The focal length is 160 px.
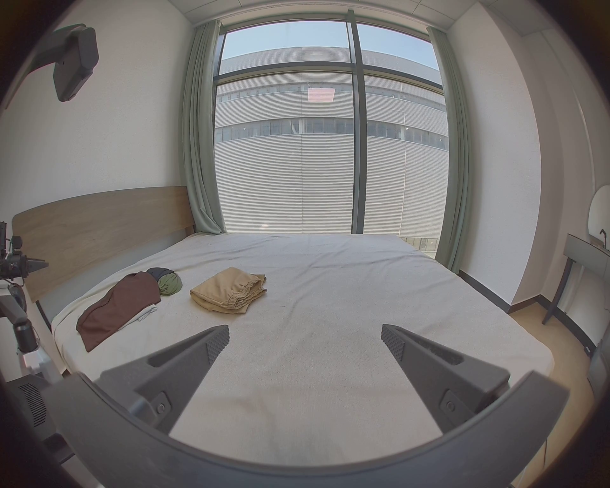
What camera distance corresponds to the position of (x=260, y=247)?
3.665 ft

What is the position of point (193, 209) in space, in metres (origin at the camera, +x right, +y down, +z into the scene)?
(-1.030, -0.327, 1.335)

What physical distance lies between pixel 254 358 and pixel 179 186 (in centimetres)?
157.0

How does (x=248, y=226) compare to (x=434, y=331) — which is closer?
(x=434, y=331)

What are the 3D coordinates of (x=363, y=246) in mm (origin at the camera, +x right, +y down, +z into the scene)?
(419, 11, 1123)

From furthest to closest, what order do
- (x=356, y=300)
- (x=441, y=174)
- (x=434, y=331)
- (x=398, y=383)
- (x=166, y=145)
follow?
(x=441, y=174)
(x=166, y=145)
(x=356, y=300)
(x=434, y=331)
(x=398, y=383)

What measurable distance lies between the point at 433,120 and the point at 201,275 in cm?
232.2

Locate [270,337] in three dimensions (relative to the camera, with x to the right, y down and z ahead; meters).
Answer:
(-0.090, 0.249, 0.406)

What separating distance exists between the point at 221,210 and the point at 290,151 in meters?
0.854

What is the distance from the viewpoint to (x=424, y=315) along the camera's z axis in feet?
1.445

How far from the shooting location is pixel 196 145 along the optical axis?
1.182 metres

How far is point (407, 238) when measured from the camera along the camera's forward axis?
1.512 metres

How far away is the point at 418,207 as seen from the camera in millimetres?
1418

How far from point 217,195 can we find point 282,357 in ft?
4.832

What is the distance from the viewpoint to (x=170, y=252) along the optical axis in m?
0.967

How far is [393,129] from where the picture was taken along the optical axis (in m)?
1.218

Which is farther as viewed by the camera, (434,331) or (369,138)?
(369,138)

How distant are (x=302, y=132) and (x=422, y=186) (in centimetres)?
126.4

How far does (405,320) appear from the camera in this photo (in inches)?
17.18

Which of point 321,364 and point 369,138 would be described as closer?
point 321,364

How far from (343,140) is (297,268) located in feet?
4.244

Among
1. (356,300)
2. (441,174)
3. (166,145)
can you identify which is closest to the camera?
(356,300)

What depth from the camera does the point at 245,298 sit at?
525mm
